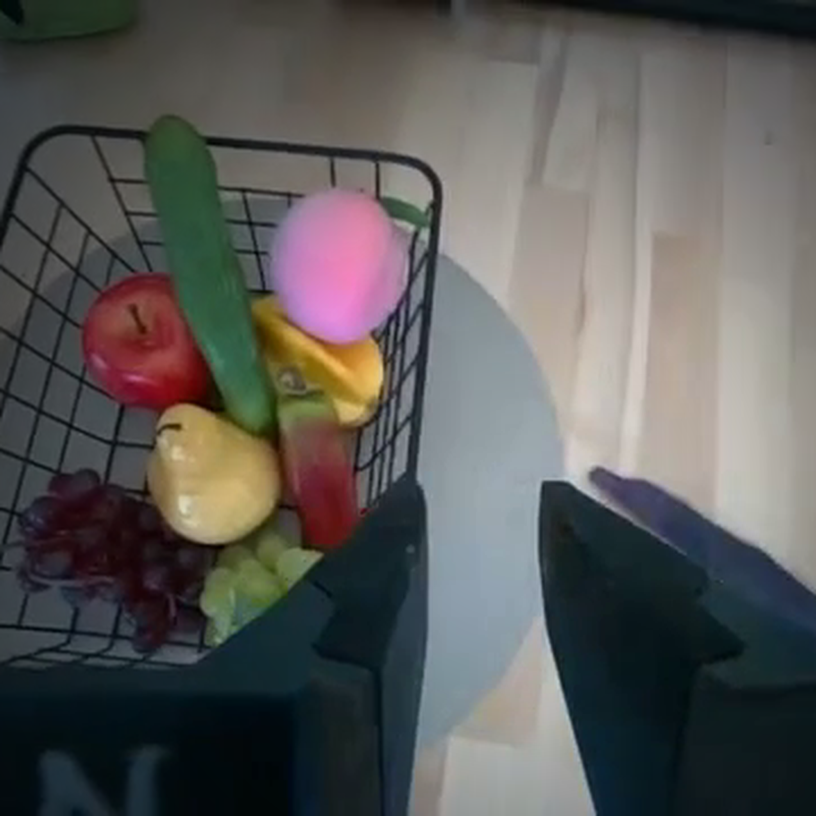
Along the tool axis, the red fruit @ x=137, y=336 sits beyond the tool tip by 11.8 inches.
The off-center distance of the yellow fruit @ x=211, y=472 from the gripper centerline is 4.2 inches to the left.
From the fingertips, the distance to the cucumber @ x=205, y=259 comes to 11.9 inches.
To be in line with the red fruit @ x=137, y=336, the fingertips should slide 6.1 inches to the left.
